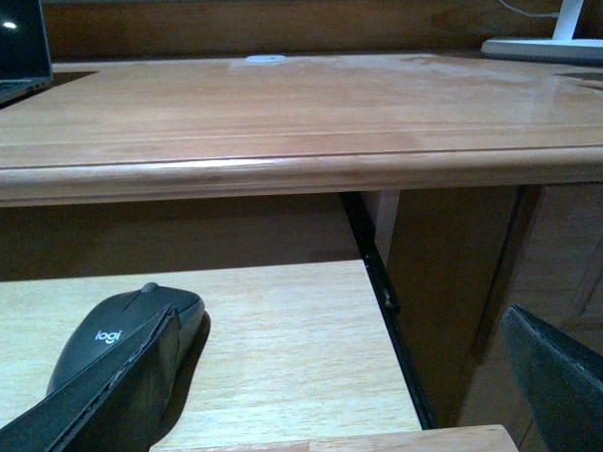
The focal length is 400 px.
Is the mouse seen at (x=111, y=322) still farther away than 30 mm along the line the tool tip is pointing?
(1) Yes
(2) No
(1)
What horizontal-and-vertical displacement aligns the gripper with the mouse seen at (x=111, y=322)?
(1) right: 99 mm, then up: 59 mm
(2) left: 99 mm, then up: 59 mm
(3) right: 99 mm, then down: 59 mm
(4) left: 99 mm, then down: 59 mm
(4)
